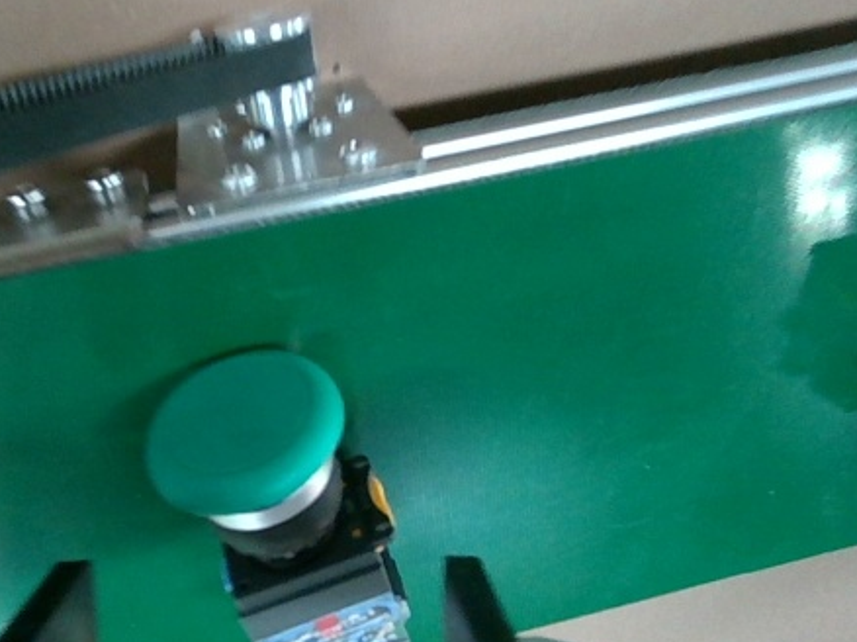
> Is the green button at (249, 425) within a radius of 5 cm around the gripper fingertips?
yes
